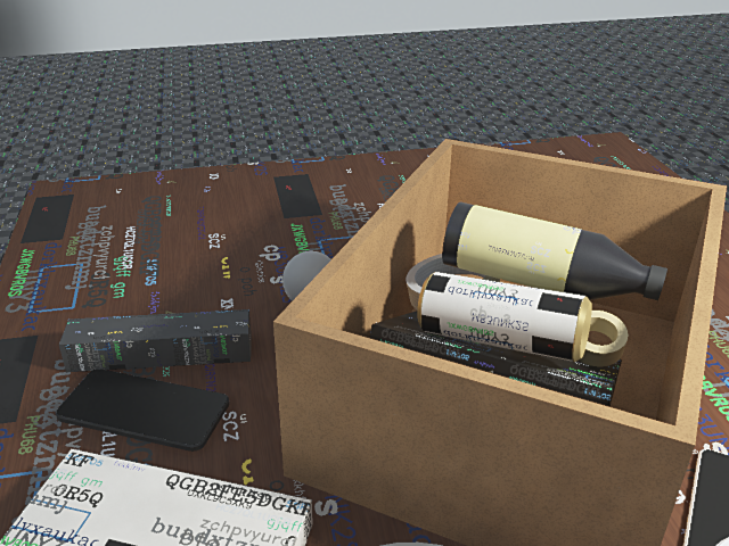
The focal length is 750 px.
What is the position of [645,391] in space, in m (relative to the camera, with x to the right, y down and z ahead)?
(0.280, 0.119, 0.763)

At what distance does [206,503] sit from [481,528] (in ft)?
0.717

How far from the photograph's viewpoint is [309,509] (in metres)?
0.600

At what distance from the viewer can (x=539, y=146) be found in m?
1.296

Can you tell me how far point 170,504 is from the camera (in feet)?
1.957

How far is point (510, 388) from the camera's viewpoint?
0.513m

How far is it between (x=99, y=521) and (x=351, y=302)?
0.279 m

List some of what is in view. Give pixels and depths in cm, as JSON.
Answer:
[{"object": "bottle", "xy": [545, 255], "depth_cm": 68.5}, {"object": "phone", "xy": [144, 408], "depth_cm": 72.2}, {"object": "can", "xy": [506, 315], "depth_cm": 60.2}]

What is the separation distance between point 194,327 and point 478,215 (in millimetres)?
317

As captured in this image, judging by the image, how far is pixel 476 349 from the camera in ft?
2.047

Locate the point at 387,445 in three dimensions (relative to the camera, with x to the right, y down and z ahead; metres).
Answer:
(0.018, 0.135, 0.588)

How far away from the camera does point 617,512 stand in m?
0.524

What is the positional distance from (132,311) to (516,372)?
0.481 metres

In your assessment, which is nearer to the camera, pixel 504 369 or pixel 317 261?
pixel 504 369

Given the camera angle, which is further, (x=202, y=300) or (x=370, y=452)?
(x=202, y=300)

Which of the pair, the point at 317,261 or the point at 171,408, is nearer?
the point at 171,408

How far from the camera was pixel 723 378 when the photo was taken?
2.582 feet

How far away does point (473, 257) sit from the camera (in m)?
0.712
